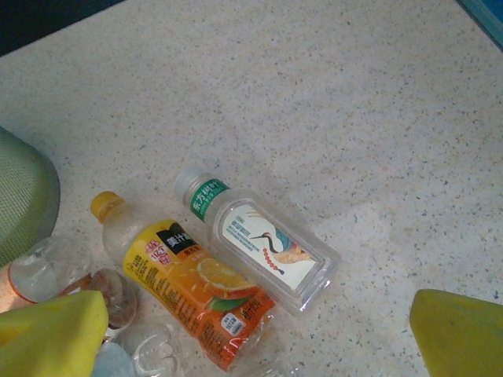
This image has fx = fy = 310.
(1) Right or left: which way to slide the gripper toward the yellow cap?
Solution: For alignment with the yellow cap, the direction of travel is left.
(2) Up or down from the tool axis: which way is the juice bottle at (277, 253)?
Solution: In the end effector's frame, the vertical direction toward the juice bottle at (277, 253) is down.
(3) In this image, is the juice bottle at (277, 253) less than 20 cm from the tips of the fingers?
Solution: Yep.
